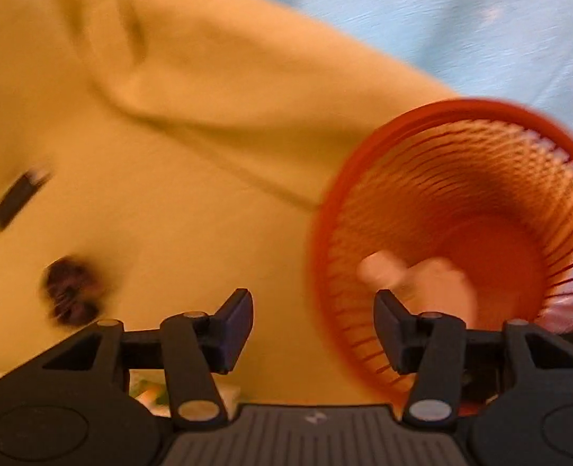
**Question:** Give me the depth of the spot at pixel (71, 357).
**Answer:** 8.0 centimeters.

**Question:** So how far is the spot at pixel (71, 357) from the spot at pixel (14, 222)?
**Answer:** 30.4 centimeters.

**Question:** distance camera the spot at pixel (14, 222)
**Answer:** 30.3 centimeters.

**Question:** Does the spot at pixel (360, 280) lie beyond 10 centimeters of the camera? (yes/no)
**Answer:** Yes.

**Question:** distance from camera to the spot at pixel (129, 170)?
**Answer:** 35.9 centimeters.

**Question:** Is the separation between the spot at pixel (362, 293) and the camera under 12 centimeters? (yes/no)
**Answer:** No.

